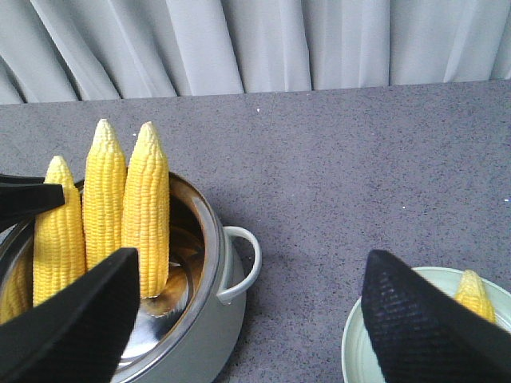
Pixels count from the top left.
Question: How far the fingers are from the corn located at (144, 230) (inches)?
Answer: 11.7 inches

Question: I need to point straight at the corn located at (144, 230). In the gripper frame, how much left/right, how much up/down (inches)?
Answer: left by 4.2 inches / down by 4.7 inches

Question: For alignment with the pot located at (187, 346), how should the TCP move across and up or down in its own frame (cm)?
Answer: left by 5.3 centimeters / down by 17.4 centimeters

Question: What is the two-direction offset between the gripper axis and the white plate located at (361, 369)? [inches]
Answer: right by 4.2 inches / down by 9.6 inches

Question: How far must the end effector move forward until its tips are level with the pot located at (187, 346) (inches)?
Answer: 6.1 inches

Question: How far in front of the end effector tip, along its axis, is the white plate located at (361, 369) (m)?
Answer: 0.197 meters

